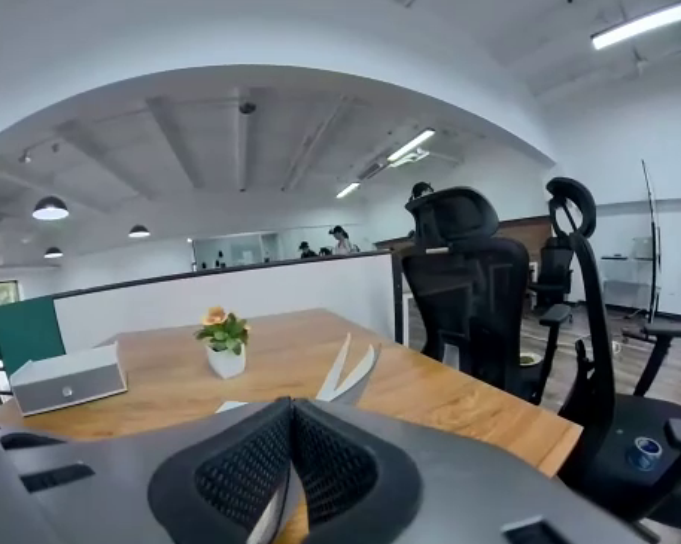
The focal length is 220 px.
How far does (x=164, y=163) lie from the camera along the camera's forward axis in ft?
11.256

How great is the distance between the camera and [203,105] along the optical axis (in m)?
2.430

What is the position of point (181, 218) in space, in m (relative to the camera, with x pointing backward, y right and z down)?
(-4.574, -3.829, -1.403)

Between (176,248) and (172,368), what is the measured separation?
5.475 m

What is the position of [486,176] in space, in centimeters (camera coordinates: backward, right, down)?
(-387.9, 276.8, -177.0)

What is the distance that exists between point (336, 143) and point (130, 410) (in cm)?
507.6

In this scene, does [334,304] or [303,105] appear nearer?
[334,304]

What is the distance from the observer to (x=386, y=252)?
1276 millimetres

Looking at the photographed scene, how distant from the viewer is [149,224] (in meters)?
4.223

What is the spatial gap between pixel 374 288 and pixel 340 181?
17.940ft

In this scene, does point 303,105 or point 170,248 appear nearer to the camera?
point 303,105

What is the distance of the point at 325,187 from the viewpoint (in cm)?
605.2

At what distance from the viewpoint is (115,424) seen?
0.659ft

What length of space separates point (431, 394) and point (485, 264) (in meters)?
0.467

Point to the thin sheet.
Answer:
(267, 517)

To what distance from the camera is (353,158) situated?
5.164m

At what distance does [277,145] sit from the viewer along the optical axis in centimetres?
413.9

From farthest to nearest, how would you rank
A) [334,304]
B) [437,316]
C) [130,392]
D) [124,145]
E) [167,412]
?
1. [124,145]
2. [334,304]
3. [437,316]
4. [130,392]
5. [167,412]
